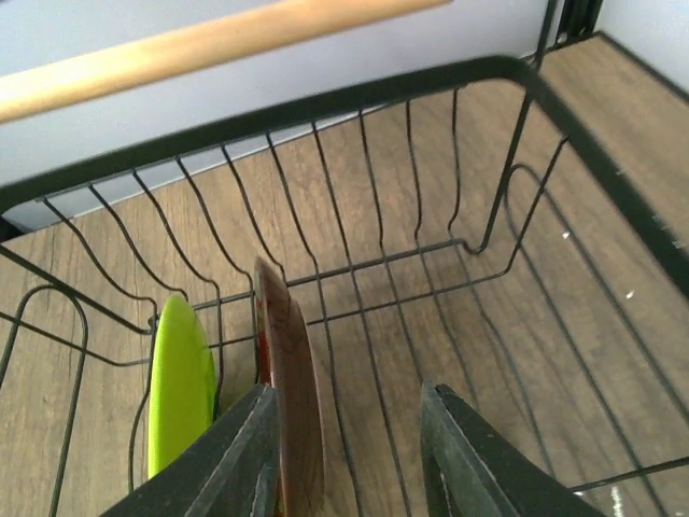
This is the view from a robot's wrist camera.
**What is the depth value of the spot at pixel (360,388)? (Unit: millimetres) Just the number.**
293

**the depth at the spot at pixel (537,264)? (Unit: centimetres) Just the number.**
32.0

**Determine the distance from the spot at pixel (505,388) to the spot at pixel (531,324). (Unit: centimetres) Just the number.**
5.1

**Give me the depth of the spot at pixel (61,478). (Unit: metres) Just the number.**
0.296

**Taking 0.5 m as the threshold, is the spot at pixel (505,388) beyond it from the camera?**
no

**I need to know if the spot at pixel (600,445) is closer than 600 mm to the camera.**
yes

